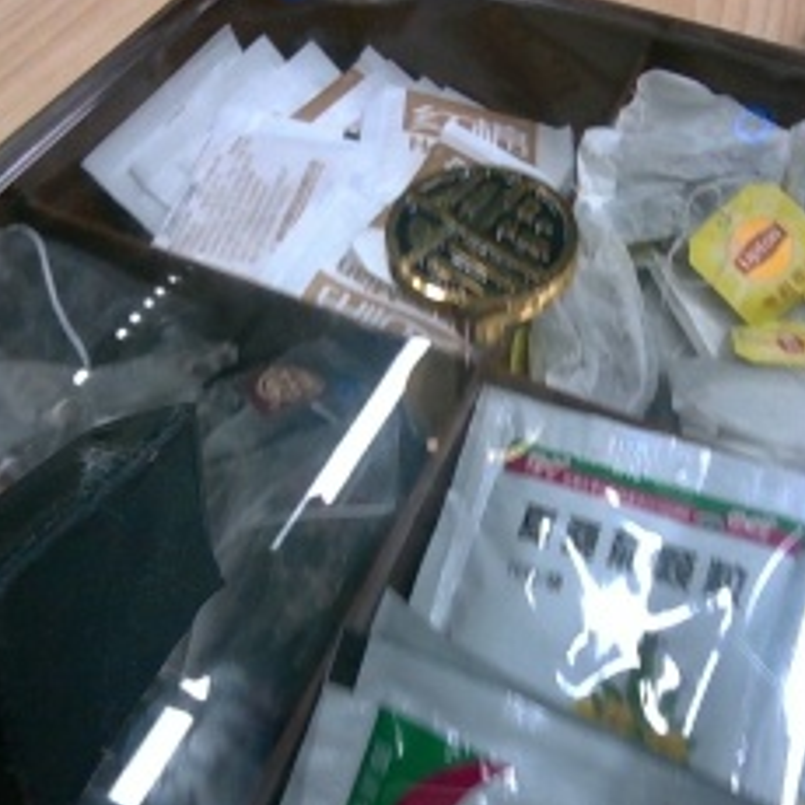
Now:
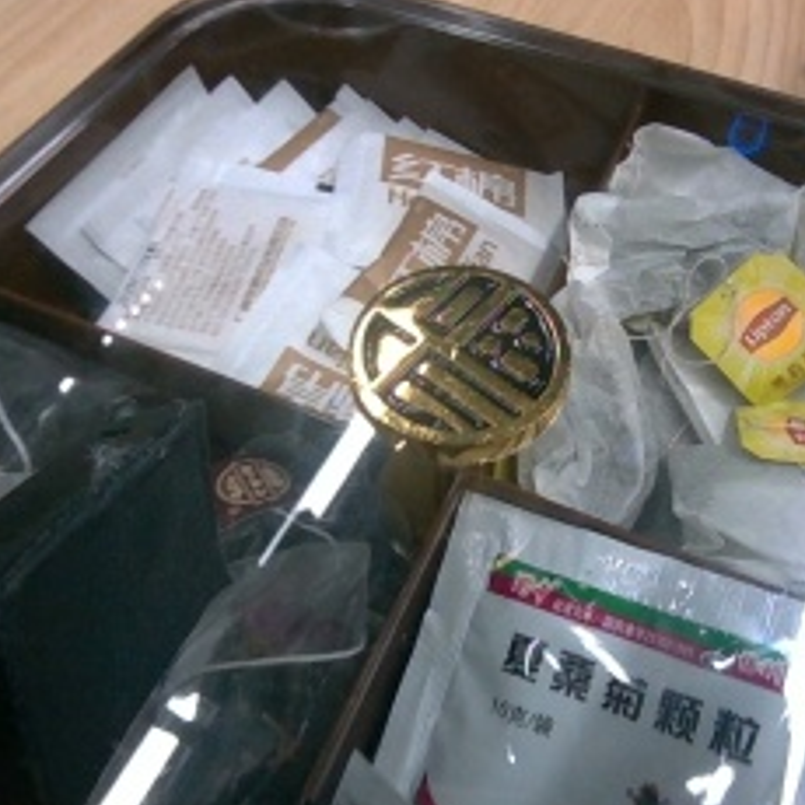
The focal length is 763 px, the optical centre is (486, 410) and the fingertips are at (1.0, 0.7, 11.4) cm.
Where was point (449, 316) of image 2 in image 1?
[471, 206]
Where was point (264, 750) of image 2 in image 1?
[303, 600]
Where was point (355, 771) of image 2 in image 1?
[389, 609]
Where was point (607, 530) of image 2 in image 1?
[611, 416]
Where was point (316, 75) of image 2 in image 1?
[343, 34]
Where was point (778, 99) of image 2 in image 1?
[774, 50]
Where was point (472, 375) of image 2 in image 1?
[491, 252]
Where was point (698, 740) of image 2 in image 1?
[692, 586]
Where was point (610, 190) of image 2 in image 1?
[615, 128]
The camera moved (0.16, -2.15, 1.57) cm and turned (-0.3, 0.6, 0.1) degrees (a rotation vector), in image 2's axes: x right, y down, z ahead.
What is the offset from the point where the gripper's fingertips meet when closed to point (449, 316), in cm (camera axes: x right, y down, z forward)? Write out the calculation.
In image 1: (471, 206)
Lens distortion: small
Corrected for the turn = (471, 206) rotated by (0.3, -0.6, -0.1) degrees = (463, 202)
Parallax in y = 202 - 316 = -114 px
Pixels from centre = 202 - 410 = -208 px
Depth = (focal length × move down - pixels from centre × move ahead) / parallax = (763 × (-2.15) - (-208) × 1.57) / (-114) = (-1640.45 - (-326.56)) / (-114) = -1313.89 / (-114) = 11.5 cm
Right of the camera = (x - centre x) × depth / focal length = (449 - 486) × 11.5 / 763 = -0.6 cm
Down from the camera = (y - centre y) × depth / focal length = (316 - 410) × 11.5 / 763 = -1.4 cm
From the fingertips = (right, down, depth) - fingertips = (-0.6, -1.4, 11.5) - (1.0, 0.7, 11.4) = (-1.6, -2.1, 0.1) cm
Between the fingers? no
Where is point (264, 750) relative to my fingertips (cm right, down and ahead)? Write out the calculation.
In image 1: (303, 600)
Lens distortion: small
Corrected for the turn = (303, 600) rotated by (0.3, -0.6, -0.1) degrees = (295, 597)
Parallax in y = 597 - 750 = -153 px
Pixels from centre = 597 - 410 = 187 px
Depth = (focal length × move down - pixels from centre × move ahead) / parallax = (763 × (-2.15) - 187 × 1.57) / (-153) = (-1640.45 - 293.59) / (-153) = -1934.04 / (-153) = 12.6 cm
Right of the camera = (x - centre x) × depth / focal length = (264 - 486) × 12.6 / 763 = -3.7 cm
Down from the camera = (y - centre y) × depth / focal length = (750 - 410) × 12.6 / 763 = 5.6 cm
From the fingertips = (right, down, depth) - fingertips = (-3.7, 5.6, 12.6) - (1.0, 0.7, 11.4) = (-4.7, 4.9, 1.2) cm
Between the fingers? no
